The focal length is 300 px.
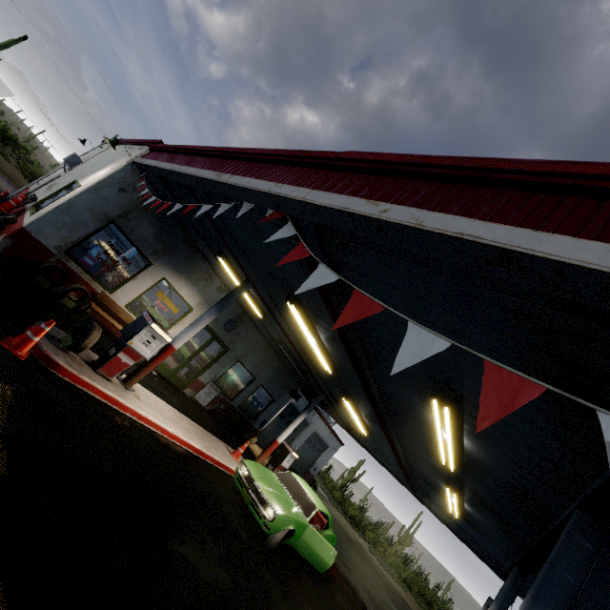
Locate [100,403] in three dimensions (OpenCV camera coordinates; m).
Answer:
(-4.06, 1.96, 6.05)

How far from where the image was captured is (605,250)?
1499mm

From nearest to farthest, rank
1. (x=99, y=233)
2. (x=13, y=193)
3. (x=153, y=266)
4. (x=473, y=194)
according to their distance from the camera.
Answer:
(x=473, y=194) → (x=99, y=233) → (x=153, y=266) → (x=13, y=193)

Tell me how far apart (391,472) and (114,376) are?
452 inches

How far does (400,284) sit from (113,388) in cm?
643

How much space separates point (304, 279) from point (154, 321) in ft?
12.0

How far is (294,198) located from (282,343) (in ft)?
31.3

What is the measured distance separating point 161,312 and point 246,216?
6984 mm

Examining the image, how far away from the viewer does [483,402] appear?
1475 mm

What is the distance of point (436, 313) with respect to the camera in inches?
126

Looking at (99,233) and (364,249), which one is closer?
(364,249)

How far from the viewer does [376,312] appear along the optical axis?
6.92 ft

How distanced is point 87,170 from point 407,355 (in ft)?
43.9

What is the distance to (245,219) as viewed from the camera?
5719 millimetres

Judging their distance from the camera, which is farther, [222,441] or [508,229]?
[222,441]

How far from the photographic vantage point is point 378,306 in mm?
2129

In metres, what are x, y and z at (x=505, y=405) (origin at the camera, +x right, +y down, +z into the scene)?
(0.94, 0.47, 1.43)

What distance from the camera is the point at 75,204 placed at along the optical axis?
8.28 meters

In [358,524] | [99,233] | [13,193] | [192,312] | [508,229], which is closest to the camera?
[508,229]

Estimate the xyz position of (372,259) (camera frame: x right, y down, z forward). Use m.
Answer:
(0.75, -0.51, 3.41)

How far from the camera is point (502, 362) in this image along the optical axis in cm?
292

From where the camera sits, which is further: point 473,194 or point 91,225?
point 91,225

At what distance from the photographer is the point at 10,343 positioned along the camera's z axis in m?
4.94
